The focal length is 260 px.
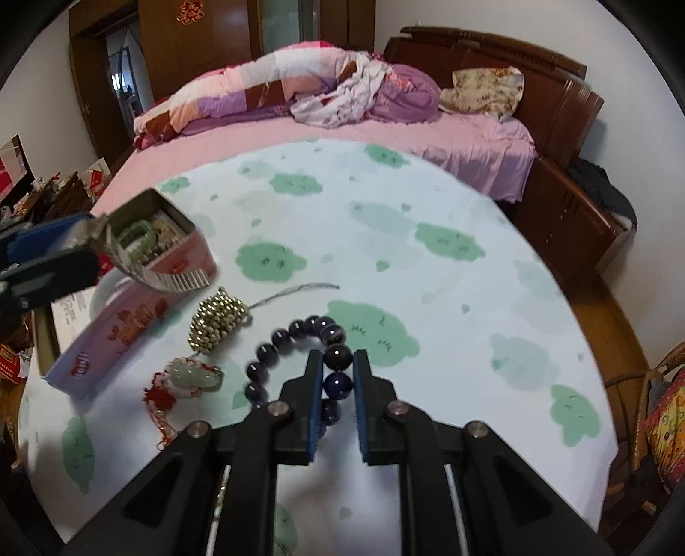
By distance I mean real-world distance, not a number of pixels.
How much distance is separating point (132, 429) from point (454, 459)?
8.04 inches

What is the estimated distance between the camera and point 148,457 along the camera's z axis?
0.394 ft

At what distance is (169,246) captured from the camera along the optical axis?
230 mm

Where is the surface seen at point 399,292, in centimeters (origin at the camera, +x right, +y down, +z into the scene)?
(5.1, 0.1, 19.9)

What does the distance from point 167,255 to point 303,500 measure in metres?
0.193

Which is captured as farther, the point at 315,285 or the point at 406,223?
the point at 406,223

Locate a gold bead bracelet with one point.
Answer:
(218, 318)

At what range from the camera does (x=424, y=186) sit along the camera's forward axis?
11.08 inches

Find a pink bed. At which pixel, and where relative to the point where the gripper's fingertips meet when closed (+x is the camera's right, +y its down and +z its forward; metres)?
(342, 128), offset (0.028, -0.621, 0.678)

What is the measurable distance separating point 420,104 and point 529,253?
955mm

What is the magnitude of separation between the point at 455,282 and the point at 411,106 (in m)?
0.992

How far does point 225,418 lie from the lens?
0.146m

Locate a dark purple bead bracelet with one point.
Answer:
(299, 329)

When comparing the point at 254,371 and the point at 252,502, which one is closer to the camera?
the point at 252,502

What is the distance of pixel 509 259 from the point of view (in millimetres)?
212

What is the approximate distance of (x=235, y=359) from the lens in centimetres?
17.2

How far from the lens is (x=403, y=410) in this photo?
7.6 cm

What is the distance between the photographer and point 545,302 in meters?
0.181

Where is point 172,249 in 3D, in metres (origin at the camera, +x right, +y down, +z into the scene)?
(-0.125, -0.032, 0.173)

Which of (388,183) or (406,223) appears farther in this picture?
(388,183)
